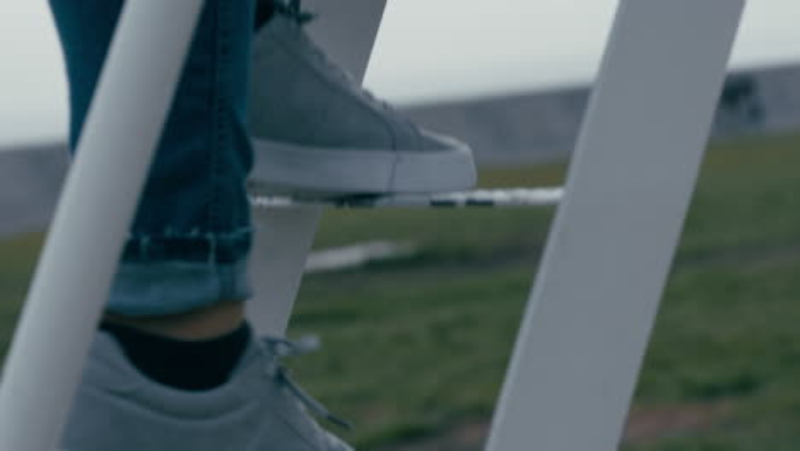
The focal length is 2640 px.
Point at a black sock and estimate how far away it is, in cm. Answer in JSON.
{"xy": [182, 356], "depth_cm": 174.9}
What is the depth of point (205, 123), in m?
1.690
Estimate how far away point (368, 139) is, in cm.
195.2
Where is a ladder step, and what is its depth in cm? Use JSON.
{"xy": [423, 200], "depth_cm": 194.4}
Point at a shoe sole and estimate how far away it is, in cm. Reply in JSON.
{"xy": [358, 169], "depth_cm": 193.7}
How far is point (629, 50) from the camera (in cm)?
163.0
